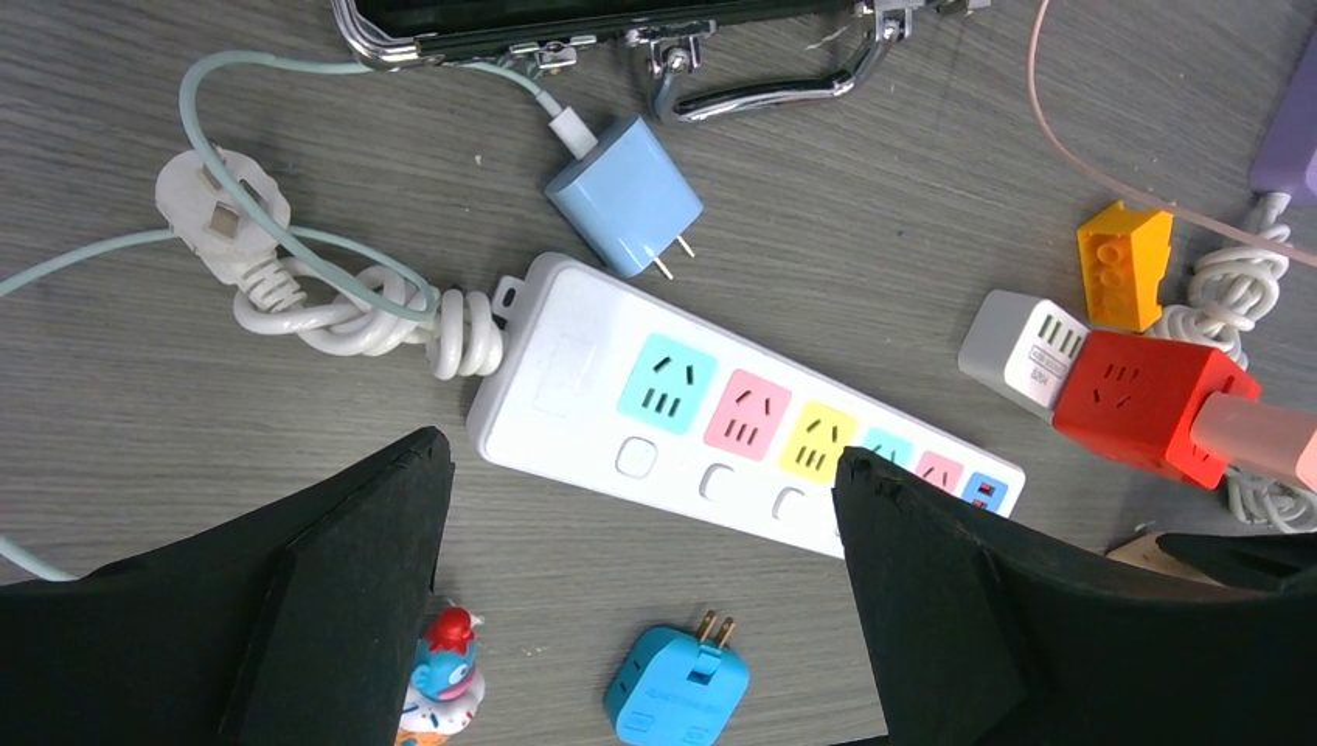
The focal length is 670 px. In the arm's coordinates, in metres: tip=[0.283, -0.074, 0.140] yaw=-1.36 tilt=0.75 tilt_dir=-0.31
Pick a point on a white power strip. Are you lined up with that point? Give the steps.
White power strip: at (642, 407)
Going straight down, the gripper lands at: (529, 365)
Gap right in the image ≈ 0.043 m
Gap up in the image ≈ -0.022 m
Image right, in the arm's axes = (cos(yaw), sin(yaw)) = (cos(-1.36), sin(-1.36)) = (0.209, -0.978)
Image up, in the arm's axes = (-sin(yaw), cos(yaw)) = (0.978, 0.209)
Move = gap right · image right + gap up · image up = 0.043 · (0.209, -0.978) + (-0.022) · (0.978, 0.209) = (-0.013, -0.047) m
New position = tip + move = (0.283, -0.074) + (-0.013, -0.047) = (0.270, -0.121) m
Distance to move = √((-0.013)² + (-0.047)²) = 0.049 m
Lined up (within 0.02 m)? 0.049 ≥ 0.02, so no
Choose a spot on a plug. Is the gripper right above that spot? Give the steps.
Plug: at (679, 684)
Going straight down, the gripper lands at: (529, 365)
Gap right in the image ≈ 0.072 m
Gap up in the image ≈ -0.171 m
Image right, in the arm's axes = (cos(yaw), sin(yaw)) = (cos(-1.36), sin(-1.36)) = (0.209, -0.978)
Image up, in the arm's axes = (-sin(yaw), cos(yaw)) = (0.978, 0.209)
Move = gap right · image right + gap up · image up = 0.072 · (0.209, -0.978) + (-0.171) · (0.978, 0.209) = (-0.152, -0.106) m
New position = tip + move = (0.283, -0.074) + (-0.152, -0.106) = (0.131, -0.180) m
Distance to move = √((-0.152)² + (-0.106)²) = 0.185 m
Lined up (within 0.02 m)? 0.185 ≥ 0.02, so no
